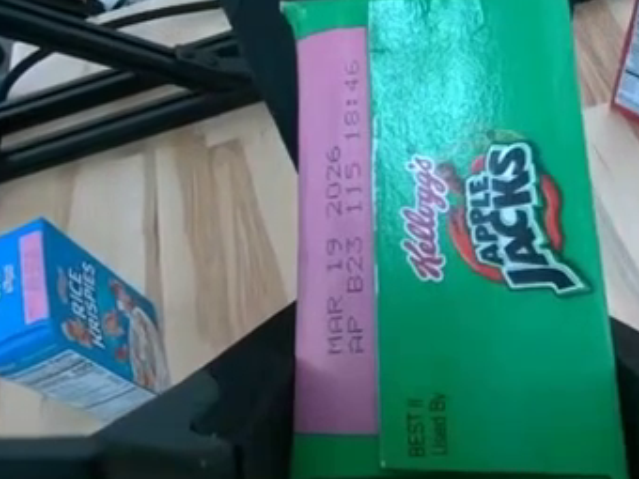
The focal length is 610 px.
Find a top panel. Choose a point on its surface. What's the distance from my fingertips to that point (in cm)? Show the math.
Where the fingertips would meet: pixel (439, 320), depth ≈ 10.9 cm
Top panel: pixel (577, 440), depth ≈ 7.3 cm
Forward = object depth − fingertip depth = 7.3 − 10.9 = -3.6 cm
Right of the fingertips ≈ 1.3 cm
Down from the fingertips ≈ 0.9 cm
Straight-line distance = √(forward² + right² + down²) = √((-3.6)² + 1.3² + 0.9²) = 3.9 cm
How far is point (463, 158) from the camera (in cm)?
8.3
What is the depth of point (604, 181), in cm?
42.0
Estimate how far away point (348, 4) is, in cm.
9.2
